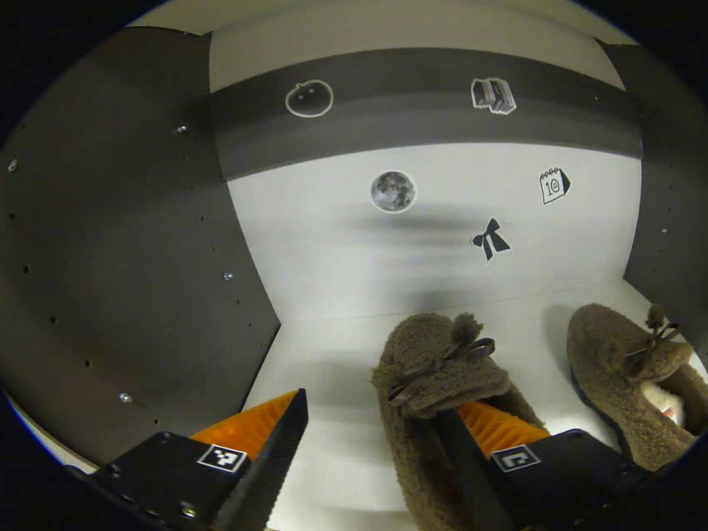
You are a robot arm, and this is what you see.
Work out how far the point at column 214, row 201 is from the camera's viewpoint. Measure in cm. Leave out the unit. 22.4
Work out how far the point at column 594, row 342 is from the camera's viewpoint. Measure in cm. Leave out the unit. 13.9
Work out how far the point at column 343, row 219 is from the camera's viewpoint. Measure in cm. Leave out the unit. 26.4
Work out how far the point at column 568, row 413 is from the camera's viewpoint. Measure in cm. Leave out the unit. 13.5
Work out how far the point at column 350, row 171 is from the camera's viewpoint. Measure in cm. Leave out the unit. 24.0
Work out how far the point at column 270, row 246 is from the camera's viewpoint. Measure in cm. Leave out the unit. 28.2
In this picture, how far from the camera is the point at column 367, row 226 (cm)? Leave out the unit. 26.6
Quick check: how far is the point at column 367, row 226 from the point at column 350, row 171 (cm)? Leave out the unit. 6.5
